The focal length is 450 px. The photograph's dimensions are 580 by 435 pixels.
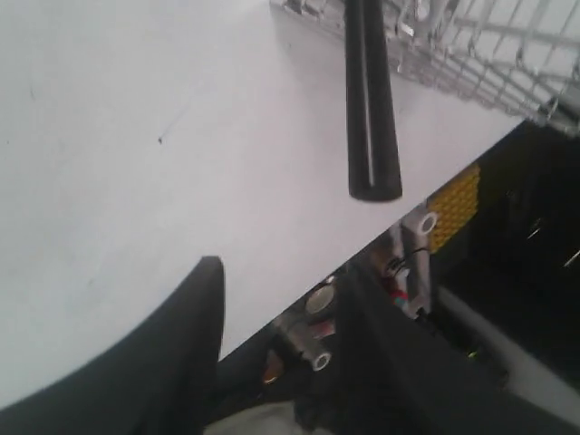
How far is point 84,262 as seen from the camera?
0.881 ft

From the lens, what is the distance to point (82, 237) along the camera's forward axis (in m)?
0.263

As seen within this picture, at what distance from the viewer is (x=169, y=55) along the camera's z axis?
0.255 meters

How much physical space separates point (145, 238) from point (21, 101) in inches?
4.20

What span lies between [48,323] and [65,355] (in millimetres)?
29

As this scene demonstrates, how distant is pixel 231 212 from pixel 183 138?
0.069 metres

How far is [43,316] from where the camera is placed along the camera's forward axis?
265 mm

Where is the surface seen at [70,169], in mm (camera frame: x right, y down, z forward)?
(-119, -15, 245)

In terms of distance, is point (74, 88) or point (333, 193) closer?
point (74, 88)

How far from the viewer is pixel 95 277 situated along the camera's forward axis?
277 millimetres

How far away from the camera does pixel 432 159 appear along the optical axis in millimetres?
439

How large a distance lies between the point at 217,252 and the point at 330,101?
0.464ft

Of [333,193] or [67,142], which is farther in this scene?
[333,193]

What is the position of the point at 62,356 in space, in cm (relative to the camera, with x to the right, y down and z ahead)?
(-14.1, 10.0, 28.1)

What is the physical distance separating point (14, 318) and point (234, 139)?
6.55 inches

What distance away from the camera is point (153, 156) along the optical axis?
0.272m

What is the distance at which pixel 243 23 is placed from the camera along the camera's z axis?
10.79 inches

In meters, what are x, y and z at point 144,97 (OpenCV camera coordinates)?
(-0.082, -0.056, 0.256)

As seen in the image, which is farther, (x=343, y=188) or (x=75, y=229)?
(x=343, y=188)

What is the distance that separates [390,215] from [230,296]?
0.584 ft

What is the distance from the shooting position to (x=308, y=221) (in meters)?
0.374
